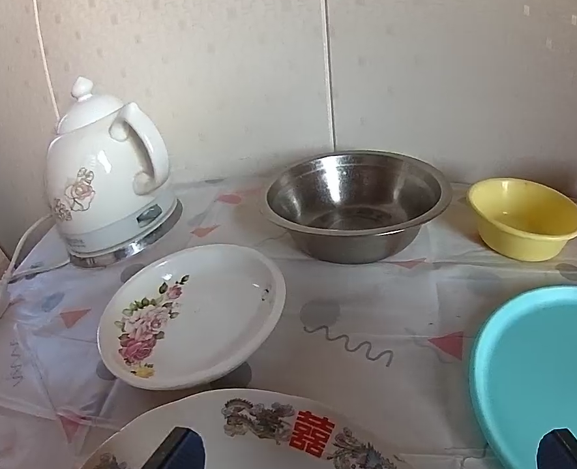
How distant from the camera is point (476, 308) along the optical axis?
0.909 feet

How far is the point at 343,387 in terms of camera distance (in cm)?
24.0

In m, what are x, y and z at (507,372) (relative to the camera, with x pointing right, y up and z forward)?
(0.142, -0.088, 0.222)

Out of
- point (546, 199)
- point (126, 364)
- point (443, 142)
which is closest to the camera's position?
point (126, 364)

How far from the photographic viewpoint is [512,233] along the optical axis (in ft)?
0.966

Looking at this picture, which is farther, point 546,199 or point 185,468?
point 546,199

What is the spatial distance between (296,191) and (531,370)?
28.0 cm

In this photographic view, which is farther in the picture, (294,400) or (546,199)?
(546,199)

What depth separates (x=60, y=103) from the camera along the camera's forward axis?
503 mm

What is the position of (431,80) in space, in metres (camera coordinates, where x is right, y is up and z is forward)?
(0.155, 0.187, 0.425)

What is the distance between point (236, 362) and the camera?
0.826 ft

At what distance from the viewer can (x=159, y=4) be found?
0.420m

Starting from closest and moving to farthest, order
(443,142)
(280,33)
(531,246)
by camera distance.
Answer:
(531,246) → (280,33) → (443,142)

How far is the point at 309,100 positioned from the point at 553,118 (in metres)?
0.304

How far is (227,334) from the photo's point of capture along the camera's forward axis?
11.58 inches

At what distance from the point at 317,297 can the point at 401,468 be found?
0.171 meters

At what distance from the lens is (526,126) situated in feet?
1.398

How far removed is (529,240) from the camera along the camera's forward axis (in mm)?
291

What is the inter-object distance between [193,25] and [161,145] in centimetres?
18.0

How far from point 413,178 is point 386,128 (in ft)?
0.350

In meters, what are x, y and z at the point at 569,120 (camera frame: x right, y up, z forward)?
(0.340, 0.165, 0.405)

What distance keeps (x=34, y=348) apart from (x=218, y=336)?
0.648 ft
